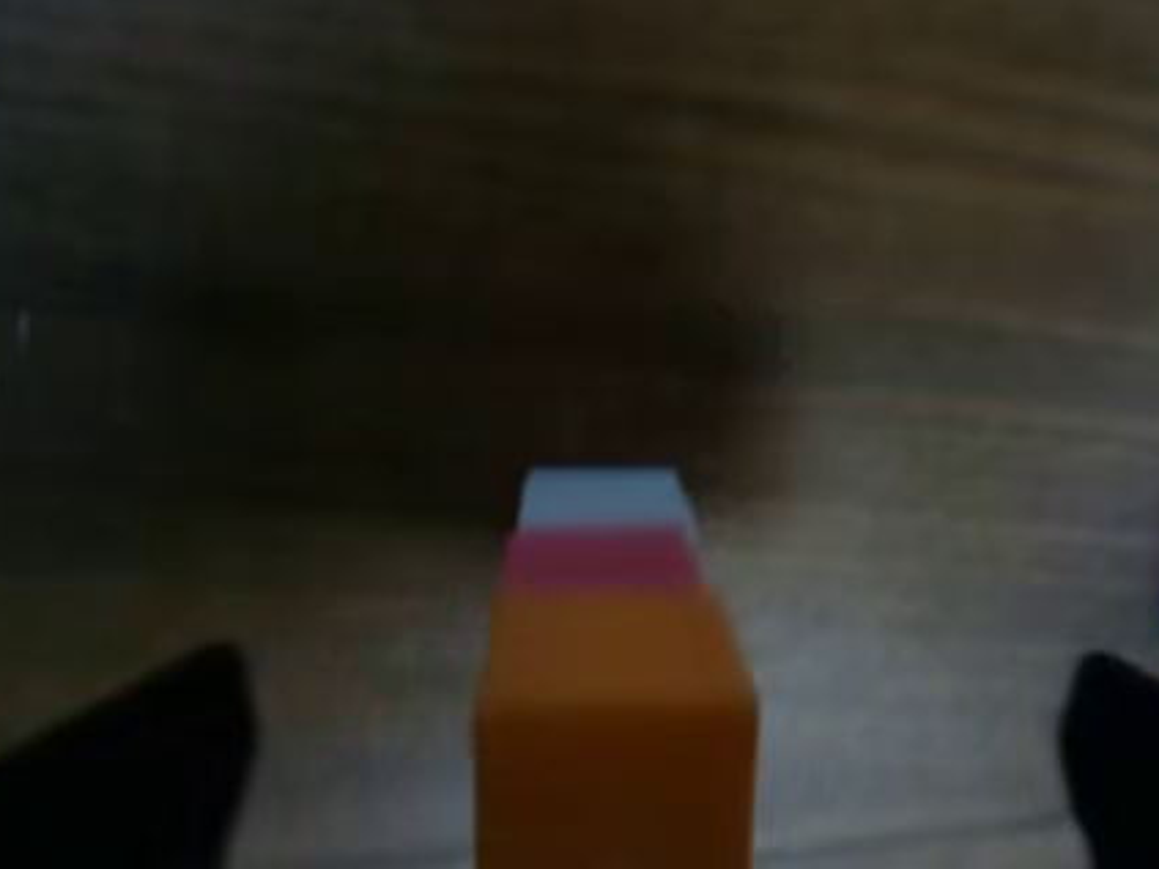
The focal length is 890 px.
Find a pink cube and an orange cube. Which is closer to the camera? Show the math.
Pink cube: at (604, 557), depth ≈ 11.4 cm
Orange cube: at (615, 716), depth ≈ 7.9 cm
Depths: 7.9 < 11.4
Closer: orange cube
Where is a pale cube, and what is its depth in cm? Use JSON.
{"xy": [604, 500], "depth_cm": 13.9}
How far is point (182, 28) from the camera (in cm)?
14.0
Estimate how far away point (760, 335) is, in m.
0.155
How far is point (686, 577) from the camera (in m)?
0.108
